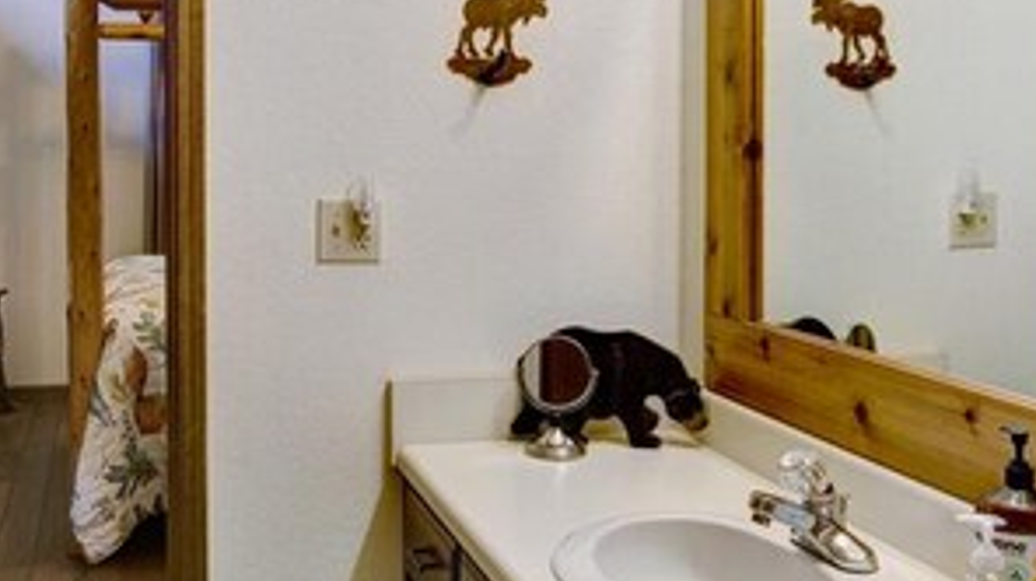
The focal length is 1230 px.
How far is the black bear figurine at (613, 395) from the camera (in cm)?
213.1
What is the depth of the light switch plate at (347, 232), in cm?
216.6
